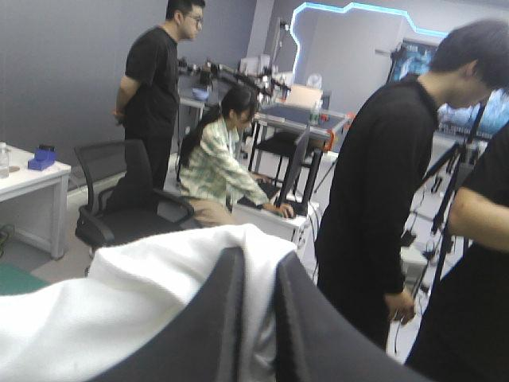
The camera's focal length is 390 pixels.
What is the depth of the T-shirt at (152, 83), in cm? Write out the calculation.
True size ≈ 54.6 cm
Edge pixels: (151, 135), (154, 27)
Apparent size = √((154 − 151)² + (135 − 27)²) = 108 px
Depth = focal length × true size ÷ apparent size = 390 × 54.6 ÷ 108 = 197.2 cm
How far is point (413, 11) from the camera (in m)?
4.498
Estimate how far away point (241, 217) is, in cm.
224.5
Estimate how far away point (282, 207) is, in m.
2.185
